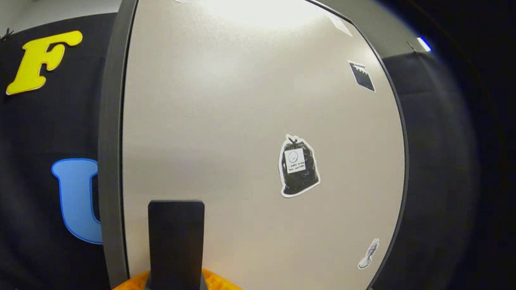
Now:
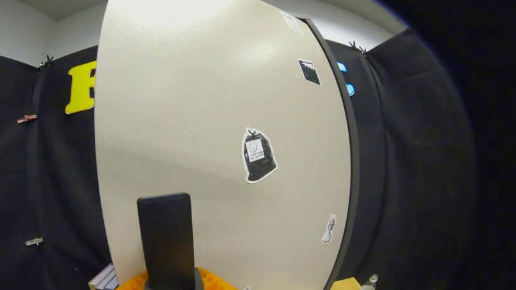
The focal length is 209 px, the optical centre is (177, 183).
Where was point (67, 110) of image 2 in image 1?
[9, 90]
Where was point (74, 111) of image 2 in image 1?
[16, 92]
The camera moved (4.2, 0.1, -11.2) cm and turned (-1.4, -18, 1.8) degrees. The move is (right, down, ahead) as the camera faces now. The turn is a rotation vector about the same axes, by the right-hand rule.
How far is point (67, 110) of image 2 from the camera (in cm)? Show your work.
Match in image 1: (9, 90)
Lens distortion: too large to triangulate
Depth by eye ≈ 68.2 cm
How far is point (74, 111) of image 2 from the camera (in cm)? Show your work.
Match in image 1: (16, 92)
Lens distortion: too large to triangulate
Depth by eye ≈ 68.2 cm
